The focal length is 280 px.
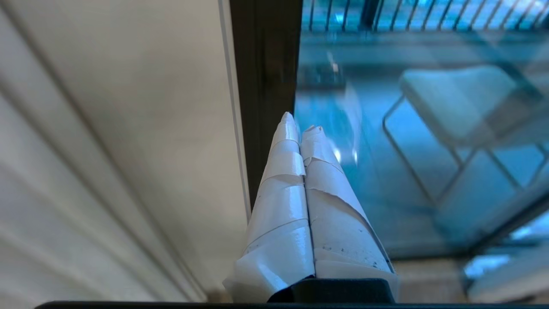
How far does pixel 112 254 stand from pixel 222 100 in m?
0.354

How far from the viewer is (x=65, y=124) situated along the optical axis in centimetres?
35.9

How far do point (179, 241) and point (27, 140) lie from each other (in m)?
0.534

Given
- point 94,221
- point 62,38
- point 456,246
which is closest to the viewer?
point 62,38

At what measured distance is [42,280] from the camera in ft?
1.384

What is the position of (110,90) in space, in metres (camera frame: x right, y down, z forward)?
(-0.222, -0.093, 0.373)

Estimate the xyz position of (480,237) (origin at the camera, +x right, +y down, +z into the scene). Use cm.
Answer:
(80.8, 30.7, 108.3)

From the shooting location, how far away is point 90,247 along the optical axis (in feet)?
1.487

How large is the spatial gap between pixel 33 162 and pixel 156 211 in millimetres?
327

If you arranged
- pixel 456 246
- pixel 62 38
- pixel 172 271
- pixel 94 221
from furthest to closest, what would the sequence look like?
1. pixel 456 246
2. pixel 172 271
3. pixel 94 221
4. pixel 62 38

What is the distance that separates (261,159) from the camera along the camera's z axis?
2.068 ft

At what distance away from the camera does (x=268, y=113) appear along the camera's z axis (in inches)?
20.79

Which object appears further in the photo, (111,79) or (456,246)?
(456,246)

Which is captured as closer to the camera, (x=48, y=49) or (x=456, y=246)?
(x=48, y=49)

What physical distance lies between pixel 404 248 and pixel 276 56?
1.090 meters

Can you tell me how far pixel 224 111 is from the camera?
1.361 feet

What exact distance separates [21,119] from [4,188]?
0.082 metres

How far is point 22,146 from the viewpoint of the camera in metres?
0.312

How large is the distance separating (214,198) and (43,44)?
15.36 inches

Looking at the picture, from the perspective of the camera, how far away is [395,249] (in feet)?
3.915

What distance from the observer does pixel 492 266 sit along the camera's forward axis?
3.779 feet

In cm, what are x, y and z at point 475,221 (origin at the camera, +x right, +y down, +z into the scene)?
(73.7, 22.9, 101.4)
